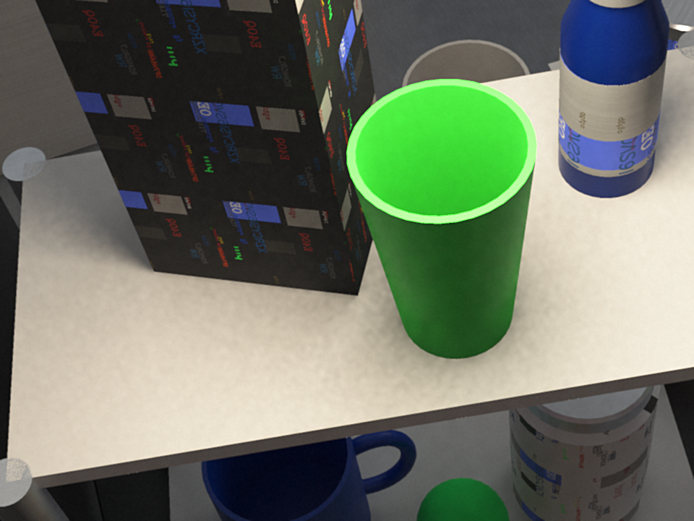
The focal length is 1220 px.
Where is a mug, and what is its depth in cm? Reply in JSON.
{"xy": [304, 480], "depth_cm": 79.5}
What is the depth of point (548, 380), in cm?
49.1
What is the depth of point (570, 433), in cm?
64.7
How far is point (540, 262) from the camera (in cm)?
52.5
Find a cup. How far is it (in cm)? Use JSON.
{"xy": [441, 174], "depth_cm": 48.4}
